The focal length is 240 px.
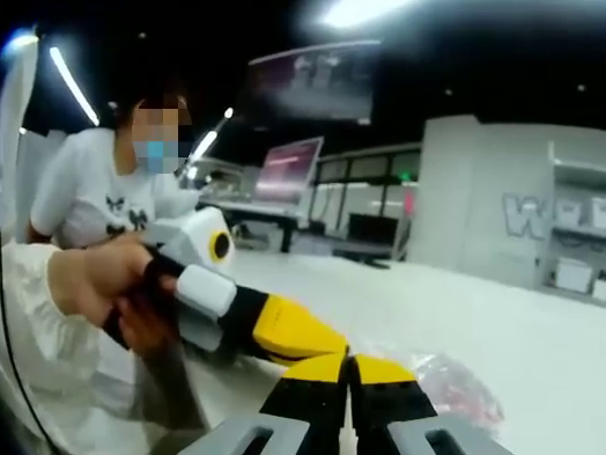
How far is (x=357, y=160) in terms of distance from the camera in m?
4.554

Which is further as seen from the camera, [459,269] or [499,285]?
[459,269]

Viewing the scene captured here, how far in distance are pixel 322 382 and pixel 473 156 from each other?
3.135m

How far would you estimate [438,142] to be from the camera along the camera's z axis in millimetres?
2681

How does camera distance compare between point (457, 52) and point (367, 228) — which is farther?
point (367, 228)

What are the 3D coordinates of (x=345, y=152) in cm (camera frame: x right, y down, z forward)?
(81.4, -152.1, 472.7)

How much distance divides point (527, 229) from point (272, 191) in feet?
8.601

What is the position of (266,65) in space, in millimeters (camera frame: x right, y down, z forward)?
(-178, -670, 854)

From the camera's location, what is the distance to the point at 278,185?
33.28 inches

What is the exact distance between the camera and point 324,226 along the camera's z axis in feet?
9.823

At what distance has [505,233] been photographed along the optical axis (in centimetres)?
198.4

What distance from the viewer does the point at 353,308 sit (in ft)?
1.123

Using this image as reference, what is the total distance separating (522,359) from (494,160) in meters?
2.970

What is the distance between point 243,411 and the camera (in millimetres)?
108

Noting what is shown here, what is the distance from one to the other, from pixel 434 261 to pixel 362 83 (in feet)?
8.036

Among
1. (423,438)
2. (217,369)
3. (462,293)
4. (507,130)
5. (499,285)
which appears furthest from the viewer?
(507,130)

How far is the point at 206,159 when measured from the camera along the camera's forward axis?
5.338 m

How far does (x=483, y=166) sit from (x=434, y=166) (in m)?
0.652

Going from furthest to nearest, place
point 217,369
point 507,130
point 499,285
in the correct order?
point 507,130 → point 499,285 → point 217,369

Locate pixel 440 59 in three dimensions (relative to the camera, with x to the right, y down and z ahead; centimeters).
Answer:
(137.8, -187.8, 189.3)

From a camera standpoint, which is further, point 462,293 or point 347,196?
point 347,196

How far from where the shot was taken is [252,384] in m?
0.137

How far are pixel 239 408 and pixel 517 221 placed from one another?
2.925m
